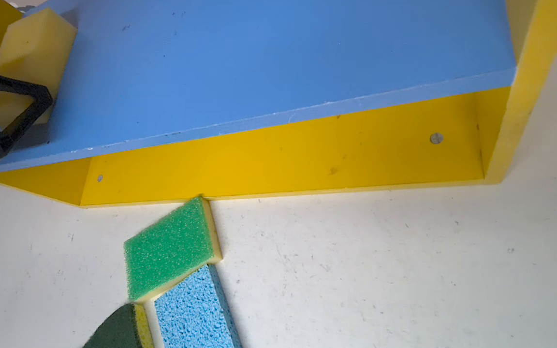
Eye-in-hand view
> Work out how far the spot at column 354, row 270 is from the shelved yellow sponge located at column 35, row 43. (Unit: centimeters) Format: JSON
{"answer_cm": 34}
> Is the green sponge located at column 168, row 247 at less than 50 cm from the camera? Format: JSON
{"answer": true}
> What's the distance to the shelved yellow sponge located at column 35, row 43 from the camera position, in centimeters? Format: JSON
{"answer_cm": 30}
